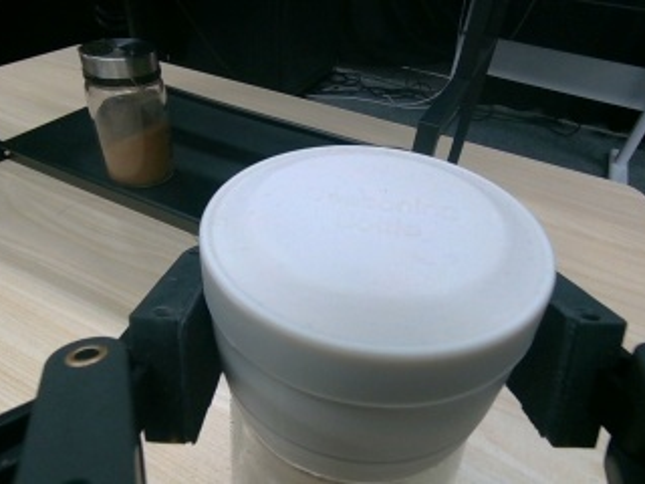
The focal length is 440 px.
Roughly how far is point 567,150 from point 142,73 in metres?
2.100

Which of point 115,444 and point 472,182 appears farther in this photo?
point 472,182

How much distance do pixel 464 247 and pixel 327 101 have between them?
2314 millimetres

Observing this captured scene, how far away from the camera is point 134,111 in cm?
34.7

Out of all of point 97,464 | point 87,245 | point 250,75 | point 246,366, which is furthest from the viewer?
point 250,75

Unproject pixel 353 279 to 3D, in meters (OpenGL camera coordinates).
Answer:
(0.005, -0.006, -0.066)

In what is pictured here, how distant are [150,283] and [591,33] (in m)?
1.630

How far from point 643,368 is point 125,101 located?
1.203 ft

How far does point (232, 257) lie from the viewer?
2.70 inches

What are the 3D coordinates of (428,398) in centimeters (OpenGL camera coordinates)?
(1.5, -2.2, -6.1)

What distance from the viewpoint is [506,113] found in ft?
7.256

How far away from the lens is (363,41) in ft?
7.520

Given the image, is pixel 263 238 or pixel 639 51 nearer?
pixel 263 238

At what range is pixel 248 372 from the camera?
0.226ft

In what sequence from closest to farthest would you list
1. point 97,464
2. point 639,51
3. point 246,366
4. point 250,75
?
point 97,464 → point 246,366 → point 639,51 → point 250,75

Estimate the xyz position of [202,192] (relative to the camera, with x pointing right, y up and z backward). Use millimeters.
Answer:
(-108, 44, -393)

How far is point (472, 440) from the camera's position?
9.68 inches

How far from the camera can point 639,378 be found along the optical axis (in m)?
0.064

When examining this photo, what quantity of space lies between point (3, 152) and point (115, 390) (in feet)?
1.598

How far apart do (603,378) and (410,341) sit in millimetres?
37

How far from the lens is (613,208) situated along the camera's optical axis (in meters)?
0.482

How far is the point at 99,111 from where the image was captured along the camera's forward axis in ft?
1.159

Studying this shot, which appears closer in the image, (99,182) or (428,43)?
(99,182)
